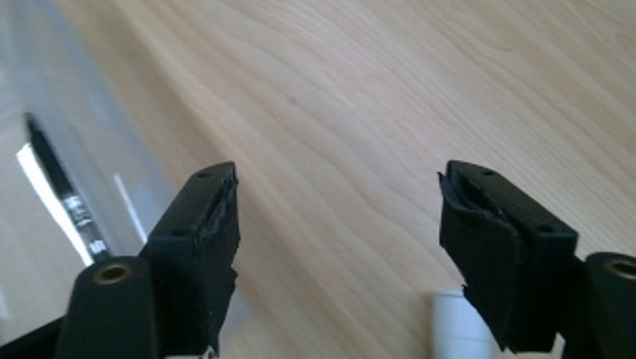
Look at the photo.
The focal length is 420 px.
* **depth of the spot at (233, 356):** 19 cm
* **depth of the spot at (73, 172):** 21 cm
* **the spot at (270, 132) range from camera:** 22 cm
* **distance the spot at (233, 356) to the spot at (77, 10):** 22 cm
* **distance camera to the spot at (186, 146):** 22 cm
